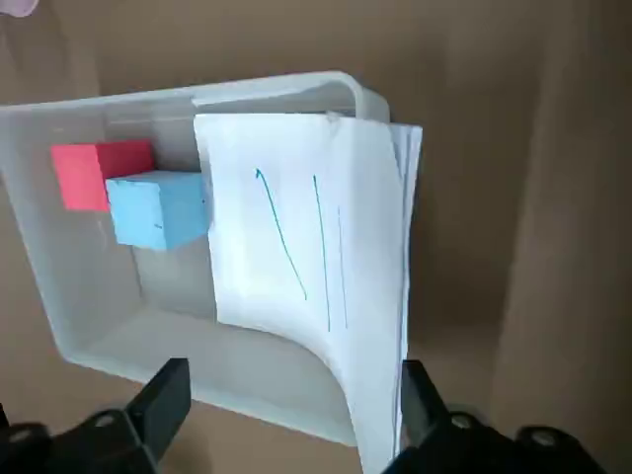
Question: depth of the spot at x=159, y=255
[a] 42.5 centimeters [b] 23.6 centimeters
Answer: [a] 42.5 centimeters

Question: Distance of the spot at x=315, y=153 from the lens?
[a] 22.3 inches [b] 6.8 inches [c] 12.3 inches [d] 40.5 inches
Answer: [c] 12.3 inches

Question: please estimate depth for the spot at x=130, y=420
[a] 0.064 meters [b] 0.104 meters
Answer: [b] 0.104 meters

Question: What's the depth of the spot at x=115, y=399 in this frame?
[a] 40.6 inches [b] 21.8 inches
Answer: [b] 21.8 inches

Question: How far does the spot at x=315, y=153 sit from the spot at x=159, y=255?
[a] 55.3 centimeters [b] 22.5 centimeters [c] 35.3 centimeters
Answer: [b] 22.5 centimeters

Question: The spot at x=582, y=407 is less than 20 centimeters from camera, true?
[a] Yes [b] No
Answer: [b] No

